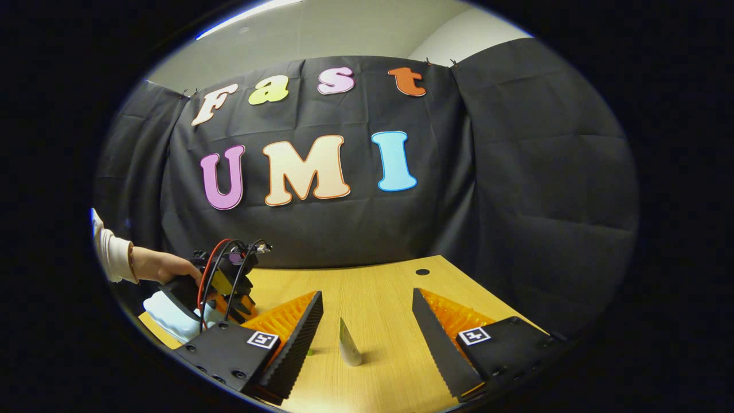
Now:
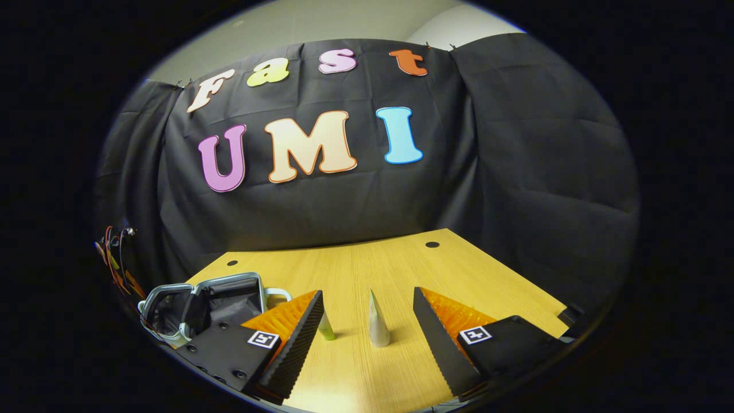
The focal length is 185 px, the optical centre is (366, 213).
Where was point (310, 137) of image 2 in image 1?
[306, 162]
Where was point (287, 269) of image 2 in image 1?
[278, 288]
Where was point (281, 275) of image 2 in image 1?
[272, 292]
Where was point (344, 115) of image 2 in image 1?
[339, 139]
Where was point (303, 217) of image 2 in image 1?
[296, 240]
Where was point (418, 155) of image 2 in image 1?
[412, 182]
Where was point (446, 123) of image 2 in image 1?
[443, 147]
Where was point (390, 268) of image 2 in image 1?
[376, 295]
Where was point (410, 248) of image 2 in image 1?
[399, 274]
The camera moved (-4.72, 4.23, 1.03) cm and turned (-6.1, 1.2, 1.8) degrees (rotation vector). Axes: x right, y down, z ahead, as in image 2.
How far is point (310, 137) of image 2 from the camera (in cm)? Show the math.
Match in image 1: (306, 162)
Lens distortion: too large to triangulate
Depth by eye ≈ 67.4 cm
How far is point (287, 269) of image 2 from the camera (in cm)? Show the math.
Match in image 1: (278, 288)
Lens distortion: too large to triangulate
Depth by eye ≈ 58.1 cm
